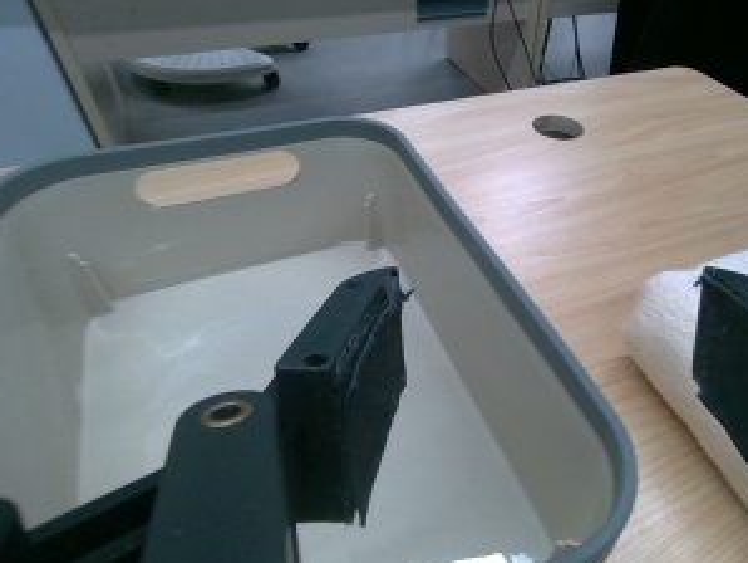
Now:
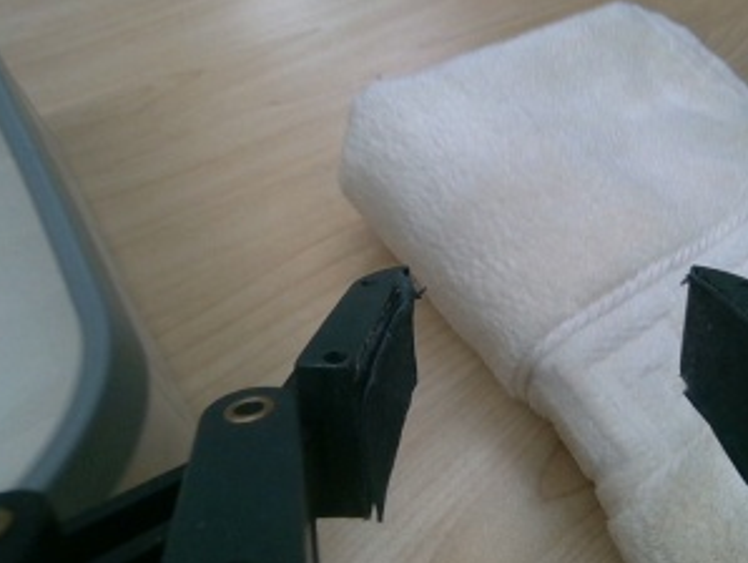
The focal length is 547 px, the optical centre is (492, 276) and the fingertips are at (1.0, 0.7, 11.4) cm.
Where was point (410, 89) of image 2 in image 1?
[689, 281]
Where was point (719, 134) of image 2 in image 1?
out of view
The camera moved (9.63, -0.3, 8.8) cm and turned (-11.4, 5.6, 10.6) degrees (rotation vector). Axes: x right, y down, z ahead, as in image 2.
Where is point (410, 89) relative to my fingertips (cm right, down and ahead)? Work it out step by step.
Match in image 1: (689, 281)
Lens distortion: small
Corrected for the turn = (689, 281) rotated by (11.4, -5.6, -10.6) degrees = (622, 141)
Parallax in x = 622 − 410 = 212 px
Pixels from centre = 622 − 492 = 130 px
Depth = (focal length × move right − pixels from centre × move ahead) / parallax = (547 × 9.63 − 130 × 8.8) / 212 = (5267.61 − 1144) / 212 = 4123.61 / 212 = 19.5 cm
Right of the camera = (x − centre x) × depth / focal length = (410 − 492) × 19.5 / 547 = -2.9 cm
Down from the camera = (y − centre y) × depth / focal length = (89 − 276) × 19.5 / 547 = -6.7 cm
From the fingertips = (right, down, depth) − fingertips = (-2.9, -6.7, 19.5) − (1.0, 0.7, 11.4) = (-3.9, -7.4, 8.1) cm
If I closed now, would that point be between the fingertips? no
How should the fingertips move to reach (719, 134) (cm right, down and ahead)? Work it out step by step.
Match in image 1: out of view, so can't triangulate
Depth ≈ 20.3 cm
Right of the camera = (x − centre x) × depth / focal length = (719 − 492) × 20.3 / 547 = 8.4 cm
Down from the camera = (y − centre y) × depth / focal length = (134 − 276) × 20.3 / 547 = -5.3 cm
From the fingertips = (right, down, depth) − fingertips = (8.4, -5.3, 20.3) − (1.0, 0.7, 11.4) = (7.4, -6.0, 8.9) cm
If I closed now, would that point be between the fingertips? no
